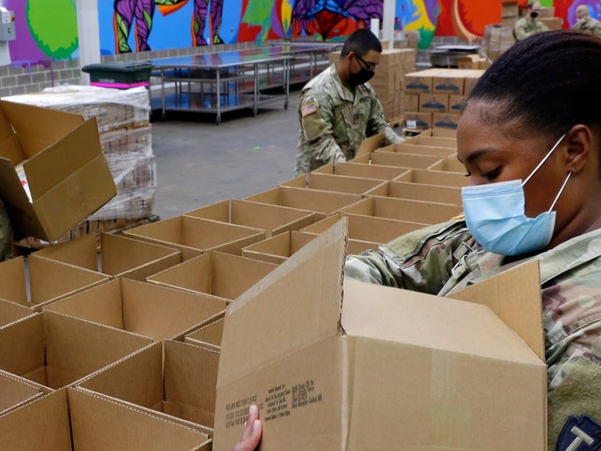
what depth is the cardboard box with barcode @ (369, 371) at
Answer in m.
0.861 m
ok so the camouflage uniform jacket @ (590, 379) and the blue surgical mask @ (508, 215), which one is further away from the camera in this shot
the blue surgical mask
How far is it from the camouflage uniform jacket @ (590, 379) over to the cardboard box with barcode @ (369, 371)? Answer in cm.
21.7 cm
